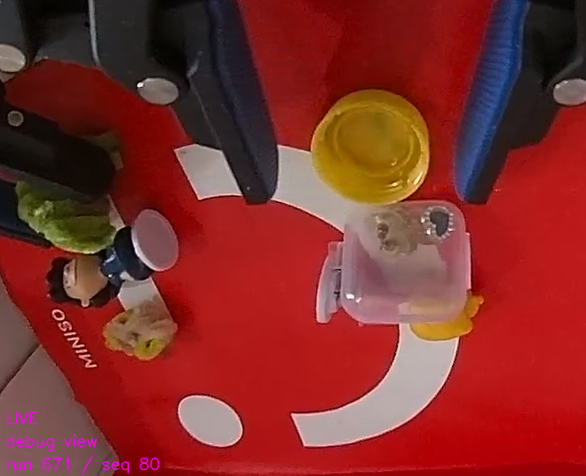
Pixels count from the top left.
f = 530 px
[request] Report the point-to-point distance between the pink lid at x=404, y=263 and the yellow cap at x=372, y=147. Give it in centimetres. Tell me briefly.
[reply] Approximately 3.3cm.
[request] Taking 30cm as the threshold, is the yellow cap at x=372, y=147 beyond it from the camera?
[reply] nope
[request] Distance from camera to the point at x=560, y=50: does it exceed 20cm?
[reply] nope
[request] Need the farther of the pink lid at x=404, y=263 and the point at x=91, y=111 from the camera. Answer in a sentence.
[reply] The point at x=91, y=111, it's more distant.
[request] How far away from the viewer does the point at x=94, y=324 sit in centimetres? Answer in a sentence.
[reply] Its depth is about 22.2cm.
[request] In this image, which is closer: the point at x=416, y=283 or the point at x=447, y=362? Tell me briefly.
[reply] Should be the point at x=416, y=283.
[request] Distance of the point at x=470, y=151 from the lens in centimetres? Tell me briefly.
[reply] Close to 10.7cm.
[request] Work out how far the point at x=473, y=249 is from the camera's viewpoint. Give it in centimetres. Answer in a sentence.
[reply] The depth is 15.4cm.
